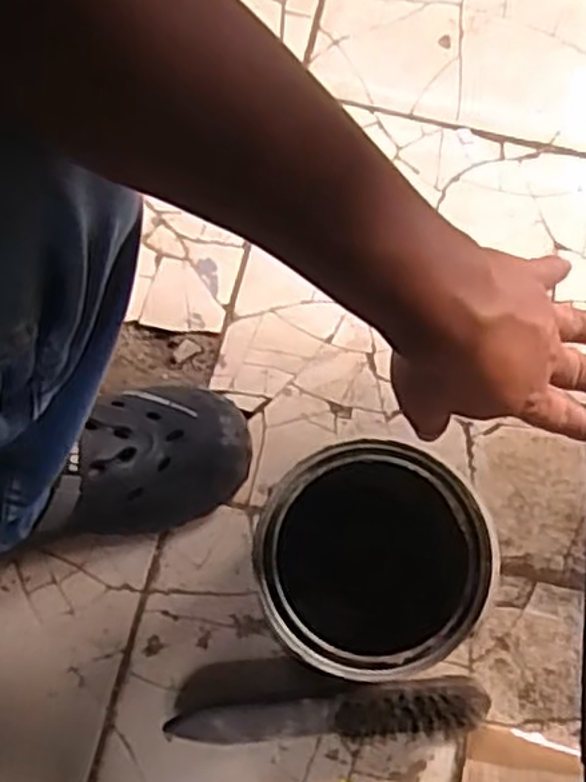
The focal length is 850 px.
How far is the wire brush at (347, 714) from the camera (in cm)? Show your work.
Edges: (168, 735), (489, 696)
Real size parallel to the image plane ≈ 24.1 cm
Size in pixels = √((489 - 168)² + (735 - 696)²) = 323 px
Distance = focal length · real size / size in pixels = 850 · 24.1 / 323 = 63.4 cm
